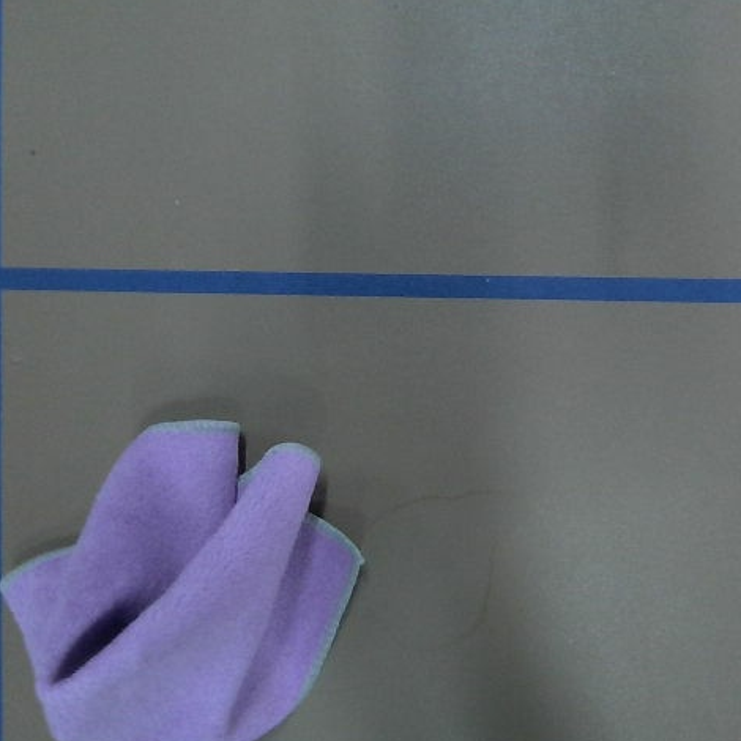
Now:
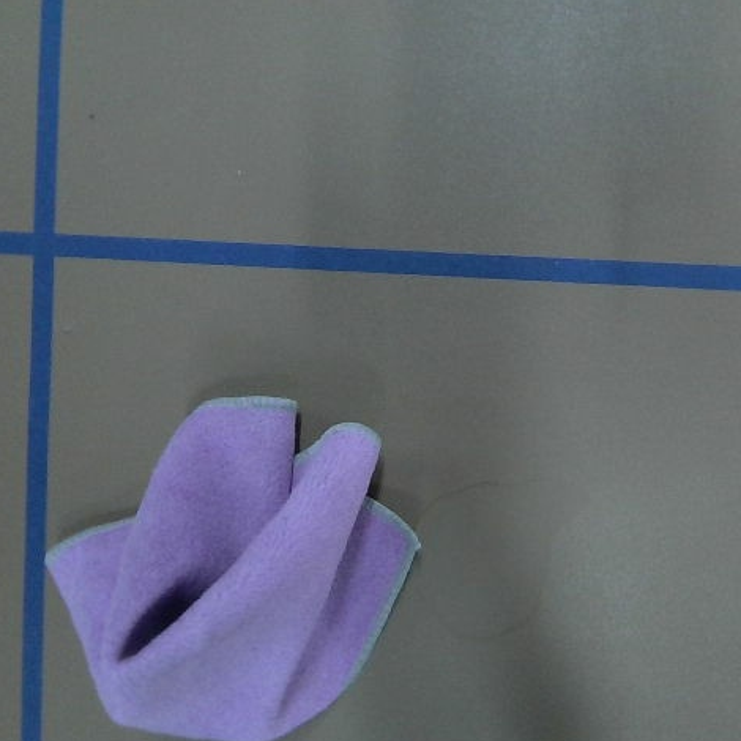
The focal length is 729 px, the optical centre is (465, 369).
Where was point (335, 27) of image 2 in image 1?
[266, 59]
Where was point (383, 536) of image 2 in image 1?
[329, 553]
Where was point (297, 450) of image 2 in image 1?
[241, 471]
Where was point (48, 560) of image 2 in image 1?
[2, 587]
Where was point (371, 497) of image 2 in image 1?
[315, 515]
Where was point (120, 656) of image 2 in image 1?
[54, 679]
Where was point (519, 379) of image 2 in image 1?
[456, 394]
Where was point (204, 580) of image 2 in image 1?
[143, 602]
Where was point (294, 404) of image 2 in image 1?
[236, 426]
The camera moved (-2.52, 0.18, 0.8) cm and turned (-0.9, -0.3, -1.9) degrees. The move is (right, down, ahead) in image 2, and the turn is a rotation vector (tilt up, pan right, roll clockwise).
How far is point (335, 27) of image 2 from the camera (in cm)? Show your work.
Same point in image 1: (266, 59)
Lens distortion: small
Corrected for the turn = (266, 59) rotated by (0.9, 0.3, 1.9) degrees = (279, 39)
Disparity in x = 279 - 335 = -56 px
Pixels from centre = 279 - 465 = -186 px
Depth = (focal length * move right - pixels from centre * move ahead) / disparity = (729 * (-2.52) - (-186) * 0.8) / (-56) = (-1837.08 - (-148.8)) / (-56) = -1688.28 / (-56) = 30.1 cm
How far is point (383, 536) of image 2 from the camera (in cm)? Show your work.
Same point in image 1: (329, 553)
Lens distortion: small
Corrected for the turn = (329, 553) rotated by (0.9, 0.3, 1.9) degrees = (328, 536)
Disparity in x = 328 - 383 = -55 px
Pixels from centre = 328 - 465 = -137 px
Depth = (focal length * move right - pixels from centre * move ahead) / disparity = (729 * (-2.52) - (-137) * 0.8) / (-55) = (-1837.08 - (-109.6)) / (-55) = -1727.48 / (-55) = 31.4 cm
